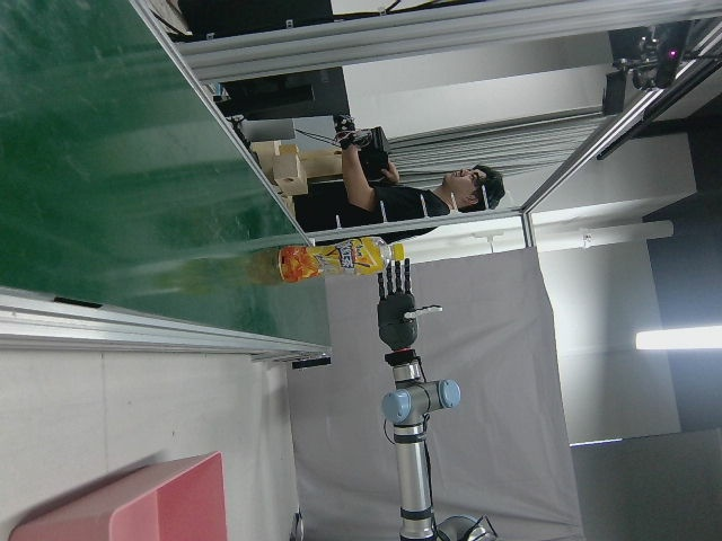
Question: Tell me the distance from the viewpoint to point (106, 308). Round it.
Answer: About 0.32 m

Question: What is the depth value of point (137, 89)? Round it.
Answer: About 0.40 m

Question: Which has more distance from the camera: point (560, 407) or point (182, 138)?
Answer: Point (560, 407)

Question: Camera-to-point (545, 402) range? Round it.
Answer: About 1.77 m

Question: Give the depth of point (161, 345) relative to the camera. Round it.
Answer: About 0.42 m

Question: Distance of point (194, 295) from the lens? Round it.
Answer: About 0.47 m

